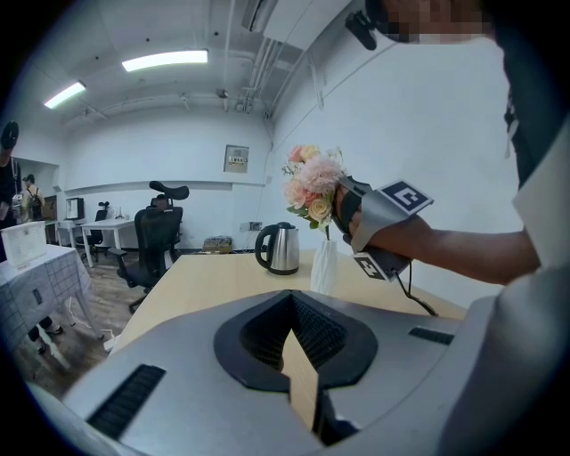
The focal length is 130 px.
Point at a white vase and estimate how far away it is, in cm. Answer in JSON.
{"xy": [323, 264], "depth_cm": 35.2}
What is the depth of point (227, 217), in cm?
255.2
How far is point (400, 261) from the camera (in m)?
0.187
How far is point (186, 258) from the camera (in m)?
0.620
